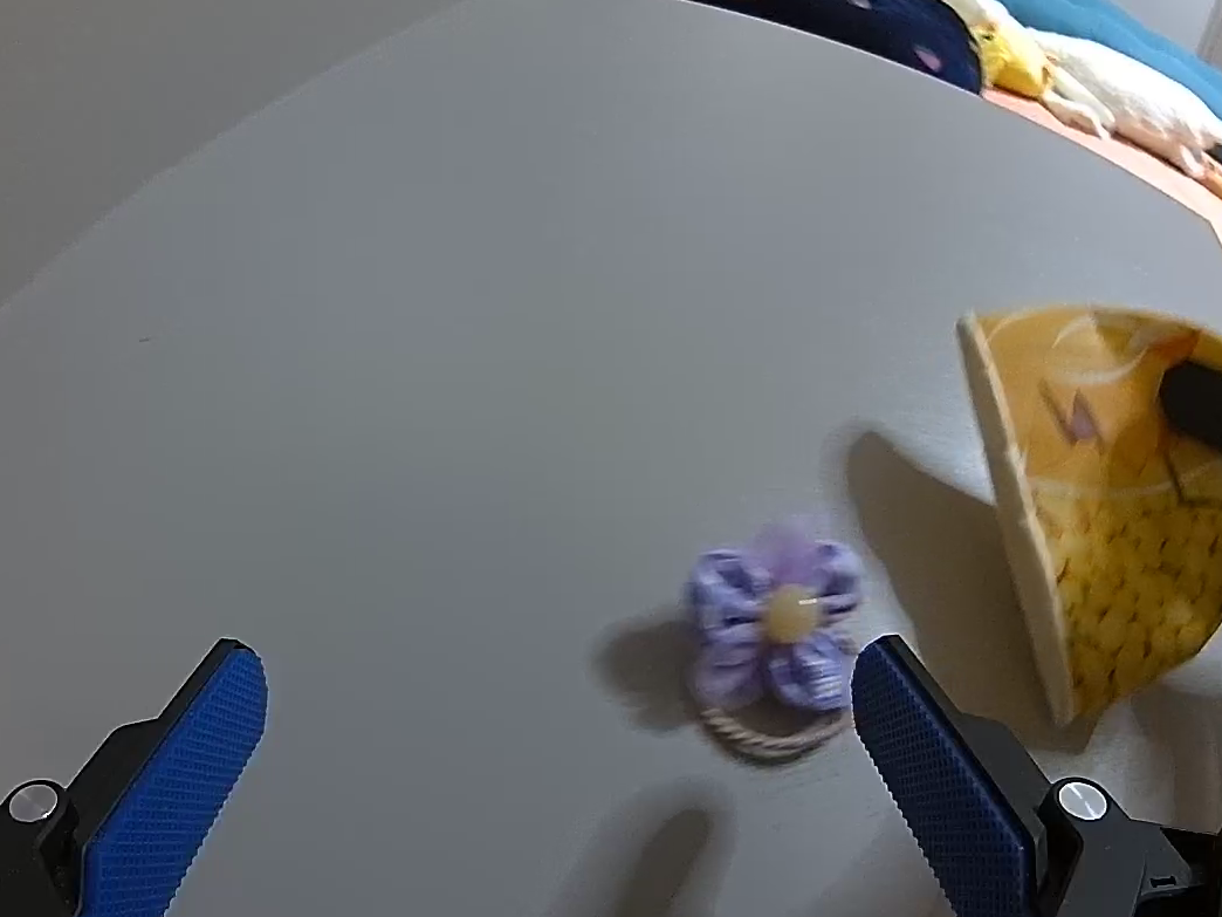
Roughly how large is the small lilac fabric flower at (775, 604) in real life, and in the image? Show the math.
Real span: about 3.3 cm
Endpoints: (771, 691), (779, 525)
Span in pixels = sqrt((779 - 771)^2 + (691 - 525)^2) = 166 px
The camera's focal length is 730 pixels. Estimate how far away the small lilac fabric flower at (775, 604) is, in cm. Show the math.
Depth = focal length * real span / span in pixels = 730 * 3.3 / 166 = 14.5 cm
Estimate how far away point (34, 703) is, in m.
0.123
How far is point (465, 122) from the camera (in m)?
0.271
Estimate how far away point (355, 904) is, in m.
0.109
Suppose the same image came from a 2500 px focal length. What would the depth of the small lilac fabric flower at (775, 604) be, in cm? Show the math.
Depth = focal length * real span / span in pixels = 2500 * 3.3 / 166 = 49.7 cm
